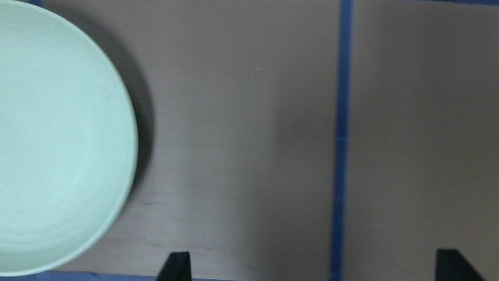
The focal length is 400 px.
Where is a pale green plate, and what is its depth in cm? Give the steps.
Position in the image: (68, 125)
Edge pixels: (68, 22), (68, 260)
Size in pixels = 260 - 22 = 238 px
Actual size ~ 17.0 cm
Depth = focal length * actual size / size in pixels = 400 * 17.0 / 238 = 28.6 cm
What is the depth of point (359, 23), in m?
0.31
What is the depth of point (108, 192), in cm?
29.9
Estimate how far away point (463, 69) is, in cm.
31.7
